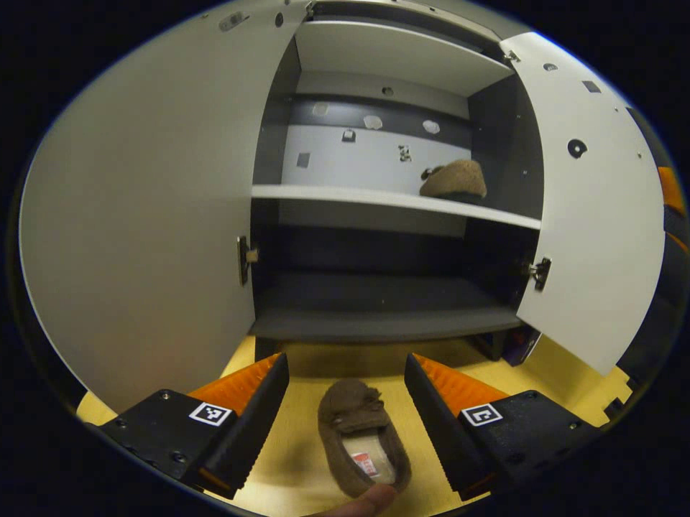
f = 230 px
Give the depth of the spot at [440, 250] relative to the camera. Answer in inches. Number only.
22.2
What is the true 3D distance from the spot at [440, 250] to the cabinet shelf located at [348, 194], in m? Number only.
0.396
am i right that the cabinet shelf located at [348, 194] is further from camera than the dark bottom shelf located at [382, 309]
no
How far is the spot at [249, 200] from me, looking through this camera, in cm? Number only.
25.1
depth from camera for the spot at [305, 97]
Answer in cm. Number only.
43.5
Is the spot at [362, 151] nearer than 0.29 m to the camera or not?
no
